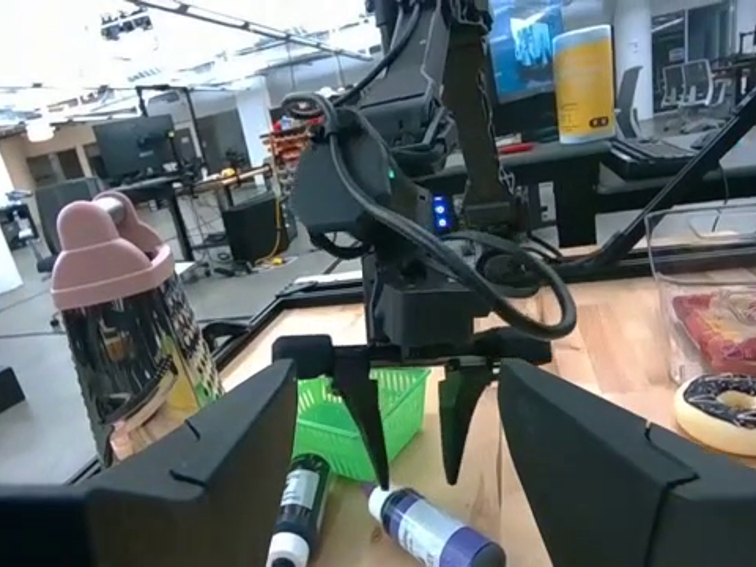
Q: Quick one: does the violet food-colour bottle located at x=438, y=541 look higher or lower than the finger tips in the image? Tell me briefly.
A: In the image, the violet food-colour bottle located at x=438, y=541 appears lower than the finger tips.
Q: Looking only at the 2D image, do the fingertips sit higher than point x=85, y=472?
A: Yes.
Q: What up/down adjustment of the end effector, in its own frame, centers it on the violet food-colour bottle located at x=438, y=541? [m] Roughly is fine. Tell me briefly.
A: You'd move 0.19 m down.
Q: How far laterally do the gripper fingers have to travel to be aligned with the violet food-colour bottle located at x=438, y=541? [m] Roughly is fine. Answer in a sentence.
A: For the fingers to line up with the violet food-colour bottle located at x=438, y=541, the hand should shift 0.04 m to the right.
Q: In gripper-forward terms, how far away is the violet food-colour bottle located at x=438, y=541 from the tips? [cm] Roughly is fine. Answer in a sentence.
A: Along the tool axis, the violet food-colour bottle located at x=438, y=541 sits beyond the tool tip by 13 cm.
